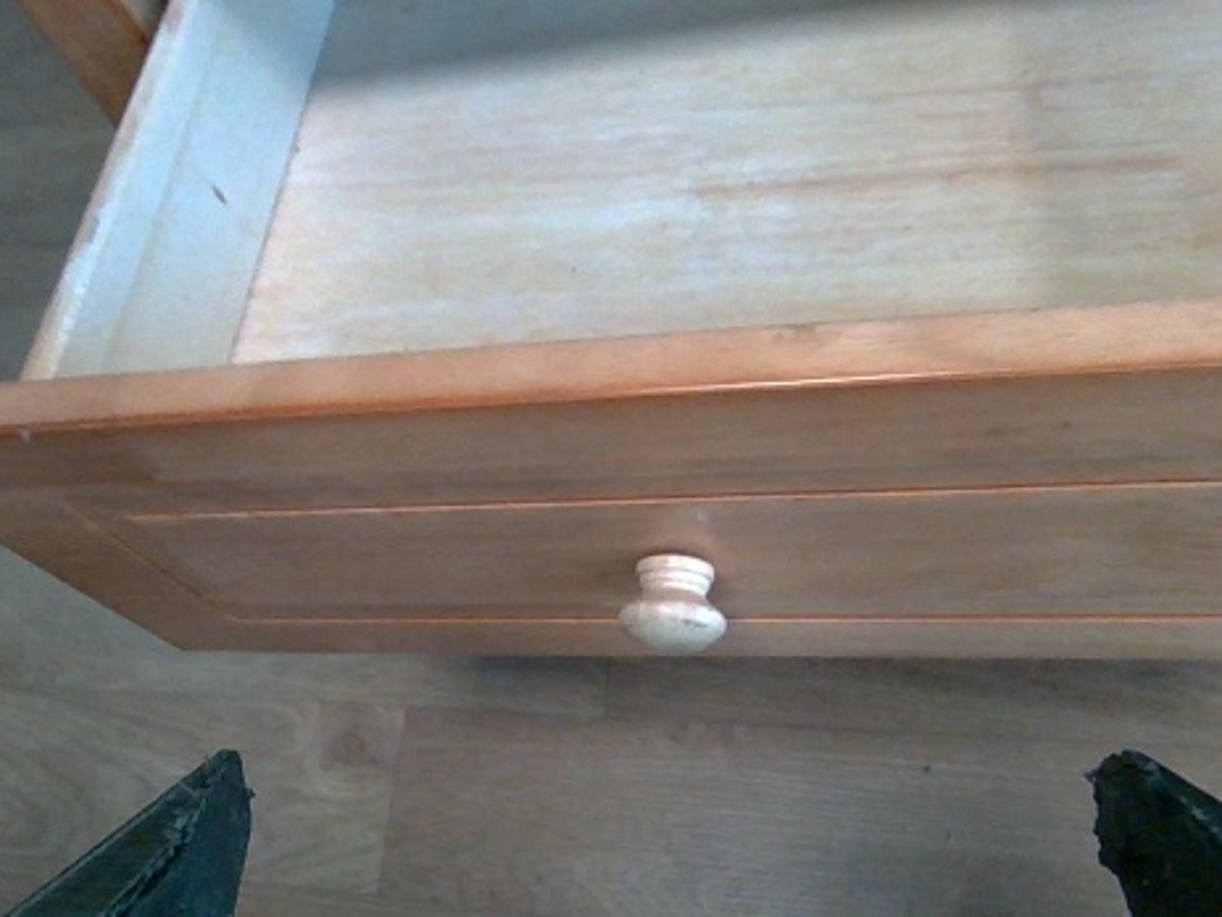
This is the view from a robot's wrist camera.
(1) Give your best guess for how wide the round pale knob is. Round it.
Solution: 2 cm
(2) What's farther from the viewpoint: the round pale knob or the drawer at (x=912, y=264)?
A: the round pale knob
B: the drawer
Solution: B
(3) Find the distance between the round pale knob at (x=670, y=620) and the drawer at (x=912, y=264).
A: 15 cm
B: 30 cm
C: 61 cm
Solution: A
